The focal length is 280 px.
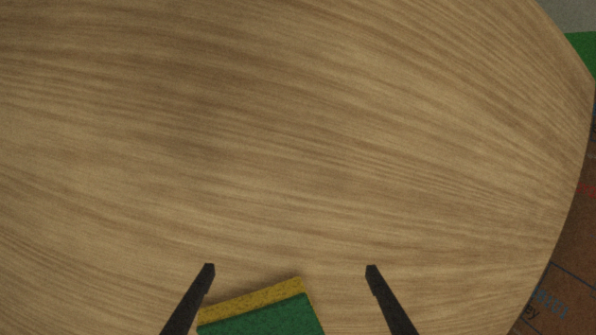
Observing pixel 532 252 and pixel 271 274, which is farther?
pixel 532 252

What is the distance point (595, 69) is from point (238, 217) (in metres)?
2.50

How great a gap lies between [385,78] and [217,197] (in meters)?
0.15

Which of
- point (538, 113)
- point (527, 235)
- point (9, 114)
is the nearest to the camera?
point (9, 114)

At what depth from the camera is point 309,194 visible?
0.649ft

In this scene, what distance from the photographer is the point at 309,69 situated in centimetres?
17.8

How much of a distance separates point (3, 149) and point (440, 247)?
16.20 inches

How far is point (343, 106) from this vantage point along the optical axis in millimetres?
188

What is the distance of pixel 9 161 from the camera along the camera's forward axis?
0.469ft

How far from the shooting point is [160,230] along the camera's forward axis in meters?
0.18

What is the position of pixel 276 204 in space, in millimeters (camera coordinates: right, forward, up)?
(-15, 195, -27)

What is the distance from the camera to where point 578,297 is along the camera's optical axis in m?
0.26

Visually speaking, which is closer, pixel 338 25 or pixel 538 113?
pixel 338 25

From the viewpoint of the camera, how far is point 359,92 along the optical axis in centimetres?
18.8

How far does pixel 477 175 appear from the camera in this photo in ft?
0.74

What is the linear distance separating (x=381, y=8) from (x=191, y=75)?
14.4 cm

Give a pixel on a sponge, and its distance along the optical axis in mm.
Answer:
(263, 314), 183 mm

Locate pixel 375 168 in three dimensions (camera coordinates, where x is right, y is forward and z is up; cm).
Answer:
(5.8, 20.3, -0.1)
